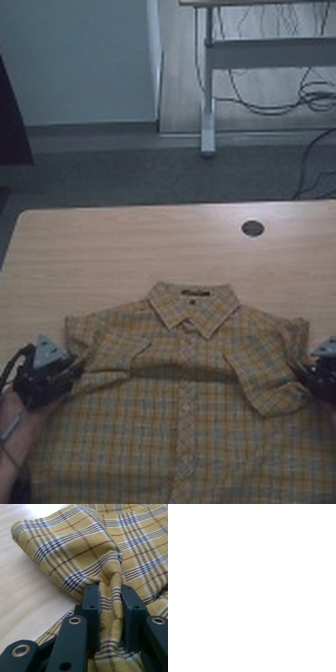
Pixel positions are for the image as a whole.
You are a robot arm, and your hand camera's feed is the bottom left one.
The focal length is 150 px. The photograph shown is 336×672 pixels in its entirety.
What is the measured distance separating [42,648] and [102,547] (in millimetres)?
75

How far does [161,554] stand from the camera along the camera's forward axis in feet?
0.380

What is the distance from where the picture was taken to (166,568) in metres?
0.103

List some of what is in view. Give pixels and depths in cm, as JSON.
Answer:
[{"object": "plaid cloth", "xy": [66, 546], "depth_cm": 10.6}]

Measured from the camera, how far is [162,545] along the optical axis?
12.5 centimetres

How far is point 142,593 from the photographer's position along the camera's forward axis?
98 millimetres

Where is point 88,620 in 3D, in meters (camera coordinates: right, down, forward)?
(0.002, 0.016, 0.076)

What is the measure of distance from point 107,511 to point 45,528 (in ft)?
0.287

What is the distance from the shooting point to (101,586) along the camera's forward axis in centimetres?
9.8

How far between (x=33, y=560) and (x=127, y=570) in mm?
71

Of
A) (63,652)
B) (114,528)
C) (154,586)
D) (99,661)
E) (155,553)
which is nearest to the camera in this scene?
(63,652)

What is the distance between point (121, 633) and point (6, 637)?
3.31 inches

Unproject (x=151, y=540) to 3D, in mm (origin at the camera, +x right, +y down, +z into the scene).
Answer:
(62, -44, 135)

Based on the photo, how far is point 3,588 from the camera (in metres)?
0.138

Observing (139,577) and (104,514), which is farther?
(104,514)

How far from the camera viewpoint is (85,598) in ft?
0.275

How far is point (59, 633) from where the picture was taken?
0.207 ft

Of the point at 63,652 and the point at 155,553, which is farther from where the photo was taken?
the point at 155,553
